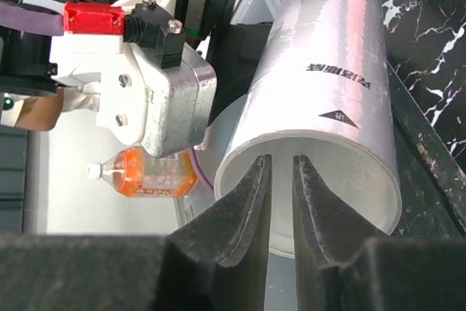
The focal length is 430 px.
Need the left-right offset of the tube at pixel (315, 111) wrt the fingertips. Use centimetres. Close to 1.1 centimetres right.
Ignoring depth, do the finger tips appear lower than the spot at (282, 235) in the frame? No.
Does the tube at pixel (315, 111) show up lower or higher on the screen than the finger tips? The tube at pixel (315, 111) is higher in the photo.
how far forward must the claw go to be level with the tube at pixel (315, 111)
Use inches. About 0.4 inches.
